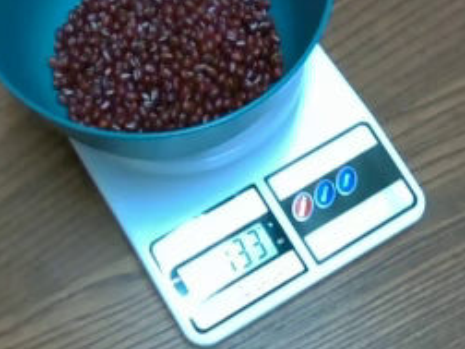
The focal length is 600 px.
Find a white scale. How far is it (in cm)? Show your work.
Location: (248, 216)
Endpoints: (135, 248), (368, 112)
Size in the image = √((368 - 135)² + (248 - 112)²) = 270 px
Physical size ≈ 15.1 cm
Depth = focal length · physical size / size in the image = 600 · 15.1 / 270 = 33.6 cm
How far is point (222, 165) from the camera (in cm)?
32.9
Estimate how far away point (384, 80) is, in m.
0.366
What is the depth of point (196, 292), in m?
0.317
